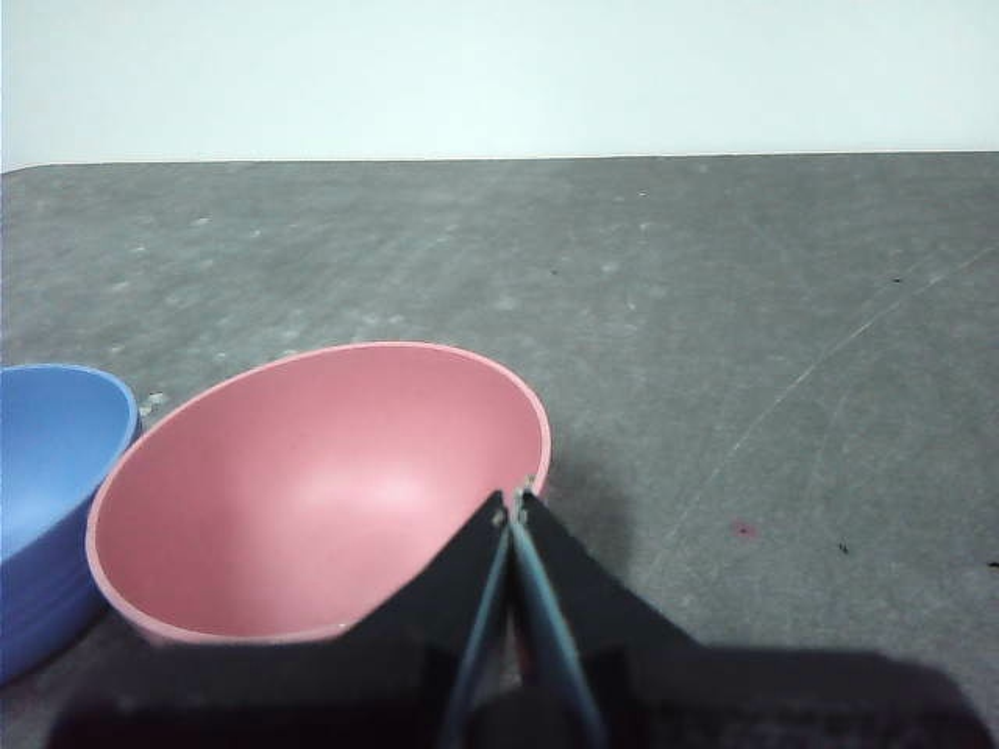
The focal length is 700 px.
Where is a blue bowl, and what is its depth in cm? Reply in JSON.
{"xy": [47, 468], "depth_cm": 31.9}
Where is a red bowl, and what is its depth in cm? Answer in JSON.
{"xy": [312, 492], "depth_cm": 28.5}
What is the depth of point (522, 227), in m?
0.60
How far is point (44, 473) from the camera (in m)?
0.32
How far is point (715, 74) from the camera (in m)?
0.68
